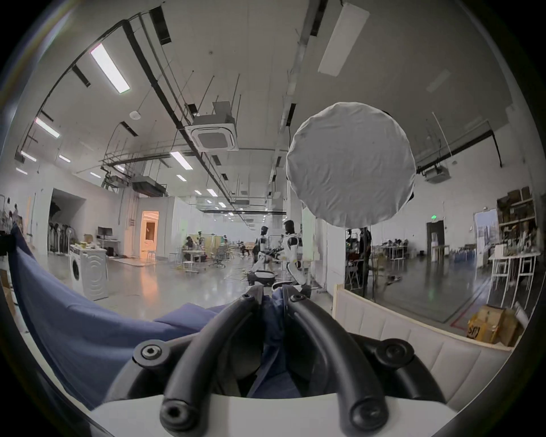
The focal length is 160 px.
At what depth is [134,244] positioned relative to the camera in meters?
5.115

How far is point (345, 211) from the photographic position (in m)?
1.048

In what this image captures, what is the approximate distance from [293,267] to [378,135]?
2.544 metres

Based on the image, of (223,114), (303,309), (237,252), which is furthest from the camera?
(237,252)

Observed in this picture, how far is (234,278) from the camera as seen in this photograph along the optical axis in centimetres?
448.5

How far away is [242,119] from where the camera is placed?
13.560ft

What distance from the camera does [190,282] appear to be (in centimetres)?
374.4

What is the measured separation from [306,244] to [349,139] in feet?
11.598

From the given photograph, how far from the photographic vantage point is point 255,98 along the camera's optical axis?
11.212 ft

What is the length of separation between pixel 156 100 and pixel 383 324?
18.925 ft

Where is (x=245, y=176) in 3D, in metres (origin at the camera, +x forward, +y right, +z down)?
(7.206, -1.257, -1.945)

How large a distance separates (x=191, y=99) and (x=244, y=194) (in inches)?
183.60

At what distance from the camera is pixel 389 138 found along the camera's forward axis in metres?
0.674

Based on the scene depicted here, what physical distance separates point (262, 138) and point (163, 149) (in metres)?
3.702

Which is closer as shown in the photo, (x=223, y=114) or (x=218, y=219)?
(x=223, y=114)

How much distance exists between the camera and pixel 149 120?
3.507 m

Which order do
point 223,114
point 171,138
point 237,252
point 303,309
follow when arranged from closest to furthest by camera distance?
point 303,309, point 223,114, point 171,138, point 237,252

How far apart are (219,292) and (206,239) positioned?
3338 millimetres

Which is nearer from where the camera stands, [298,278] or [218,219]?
[298,278]

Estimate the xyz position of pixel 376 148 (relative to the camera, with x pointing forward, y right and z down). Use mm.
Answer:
(740, 586, -398)

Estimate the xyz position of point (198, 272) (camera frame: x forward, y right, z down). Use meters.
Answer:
(4.797, -2.475, 1.765)

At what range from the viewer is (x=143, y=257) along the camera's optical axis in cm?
513.7
